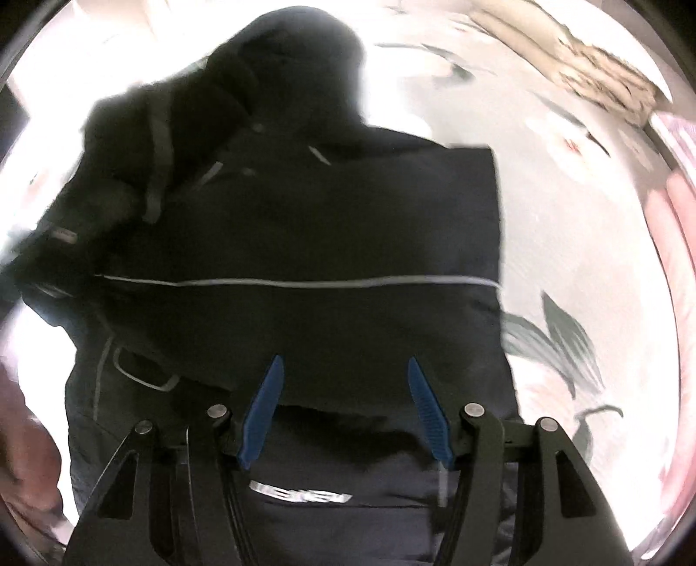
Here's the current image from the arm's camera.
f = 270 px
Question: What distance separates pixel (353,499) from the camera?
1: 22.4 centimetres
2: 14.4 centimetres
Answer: 2: 14.4 centimetres

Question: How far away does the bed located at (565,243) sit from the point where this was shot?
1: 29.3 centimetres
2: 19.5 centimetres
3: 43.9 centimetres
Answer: 2: 19.5 centimetres

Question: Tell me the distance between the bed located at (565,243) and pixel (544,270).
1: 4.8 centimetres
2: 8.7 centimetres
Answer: 1: 4.8 centimetres

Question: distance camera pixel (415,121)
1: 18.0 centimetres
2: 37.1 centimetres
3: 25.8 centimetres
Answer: 3: 25.8 centimetres

